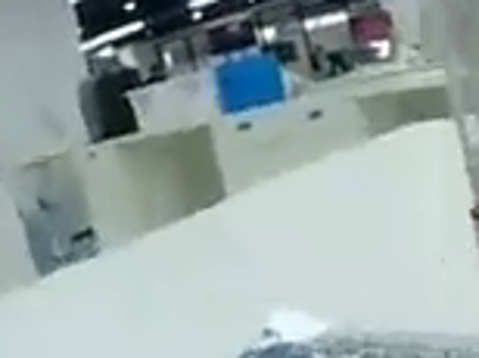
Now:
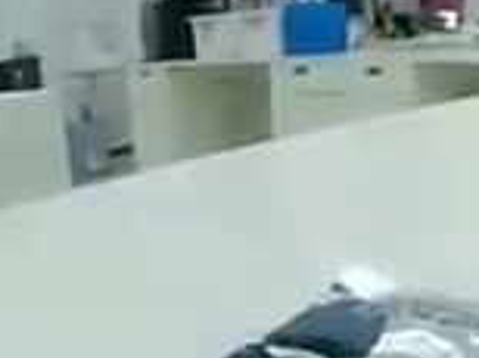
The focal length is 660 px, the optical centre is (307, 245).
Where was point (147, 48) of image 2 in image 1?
[91, 128]
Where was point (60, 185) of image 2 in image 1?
[23, 278]
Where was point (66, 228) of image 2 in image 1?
[21, 322]
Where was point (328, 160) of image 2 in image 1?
[263, 218]
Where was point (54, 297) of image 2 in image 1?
out of view
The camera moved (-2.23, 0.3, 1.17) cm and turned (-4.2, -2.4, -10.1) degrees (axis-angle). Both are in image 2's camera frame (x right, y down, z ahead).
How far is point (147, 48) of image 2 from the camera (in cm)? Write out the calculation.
Match in image 1: (91, 128)
Lens distortion: too large to triangulate
Depth ≈ 369.5 cm
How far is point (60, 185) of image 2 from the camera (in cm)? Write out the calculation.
Match in image 1: (23, 278)
Lens distortion: too large to triangulate
Depth ≈ 201.5 cm
